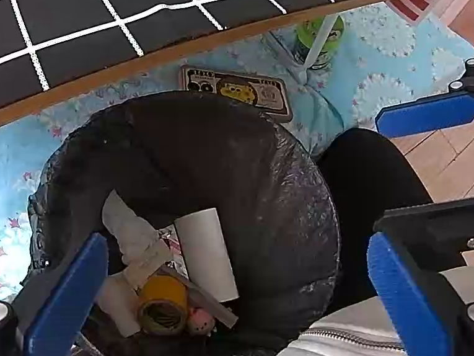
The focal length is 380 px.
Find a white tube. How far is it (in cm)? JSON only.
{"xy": [207, 253], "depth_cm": 37.9}
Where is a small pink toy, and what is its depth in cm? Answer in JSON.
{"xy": [201, 325], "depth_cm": 34.4}
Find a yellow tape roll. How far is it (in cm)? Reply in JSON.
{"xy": [161, 306], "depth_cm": 33.2}
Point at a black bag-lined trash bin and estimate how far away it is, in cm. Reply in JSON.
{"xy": [291, 157], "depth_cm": 31.9}
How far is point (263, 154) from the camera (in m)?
0.330
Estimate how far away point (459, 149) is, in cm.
130.4
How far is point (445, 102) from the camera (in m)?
0.171
